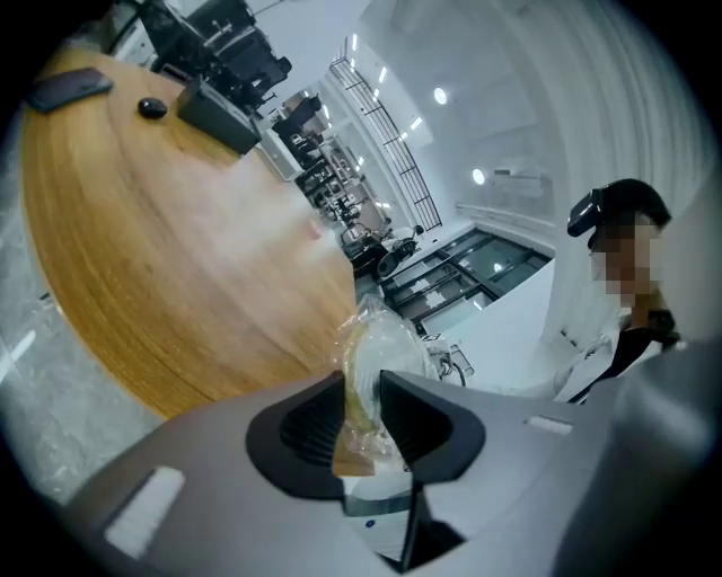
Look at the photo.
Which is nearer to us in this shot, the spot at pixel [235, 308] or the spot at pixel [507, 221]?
spot at pixel [235, 308]
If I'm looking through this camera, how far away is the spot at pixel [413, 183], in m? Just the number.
5.06
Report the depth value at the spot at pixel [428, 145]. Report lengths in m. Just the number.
4.31
